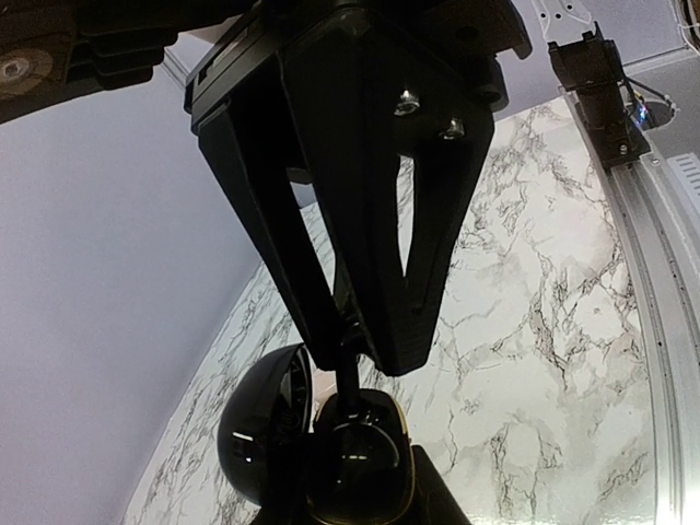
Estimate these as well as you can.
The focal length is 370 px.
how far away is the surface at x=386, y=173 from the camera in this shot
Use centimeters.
It's about 7.2 cm away.
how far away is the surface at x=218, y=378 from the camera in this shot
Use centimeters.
It's about 58.2 cm away.
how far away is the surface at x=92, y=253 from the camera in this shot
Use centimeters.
It's about 57.2 cm away.
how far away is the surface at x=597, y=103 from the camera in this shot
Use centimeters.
It's about 36.7 cm away.
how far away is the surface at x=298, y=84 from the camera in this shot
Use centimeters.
It's about 6.7 cm away.
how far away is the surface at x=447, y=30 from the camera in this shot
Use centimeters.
It's about 7.5 cm away.
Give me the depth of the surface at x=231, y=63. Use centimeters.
Around 8.5 cm.
